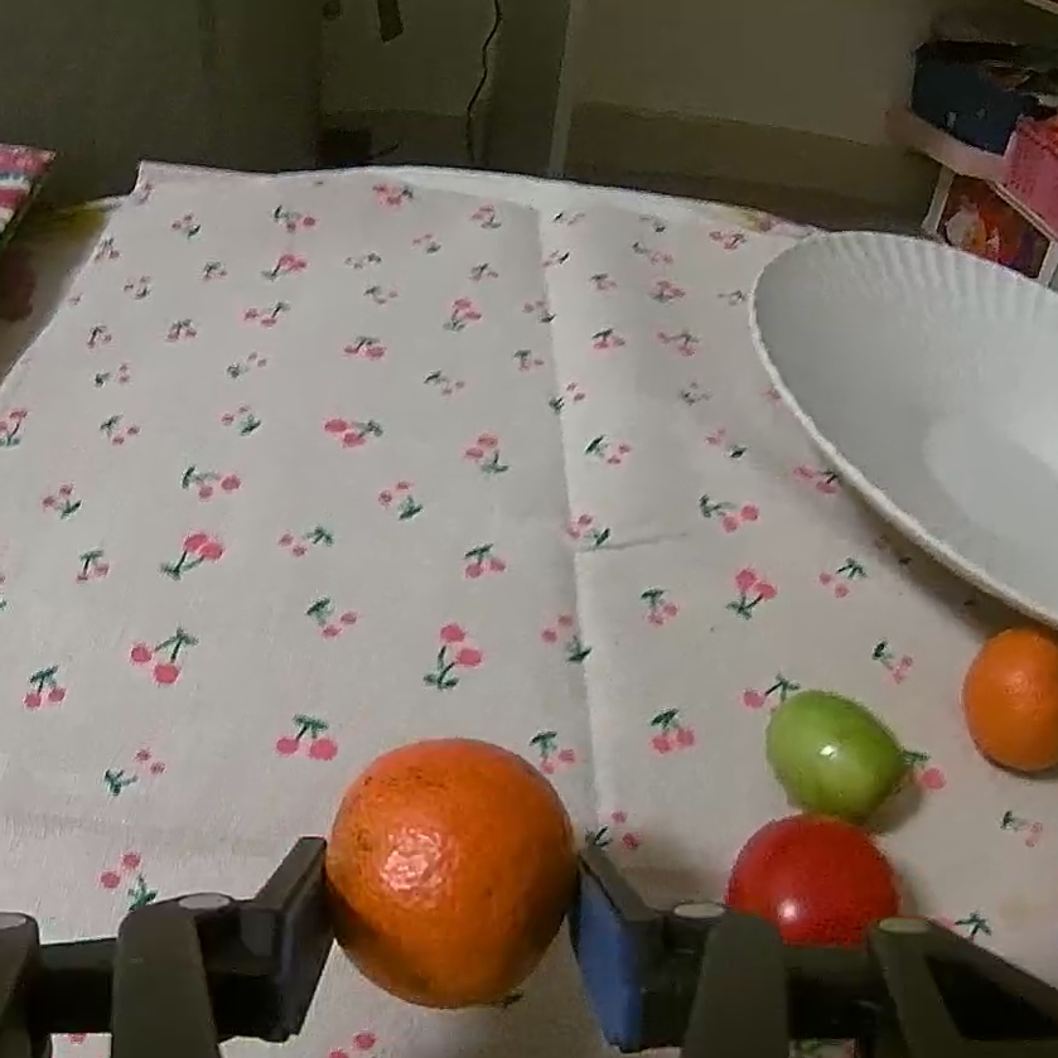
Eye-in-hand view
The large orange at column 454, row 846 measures 3.5 cm across.
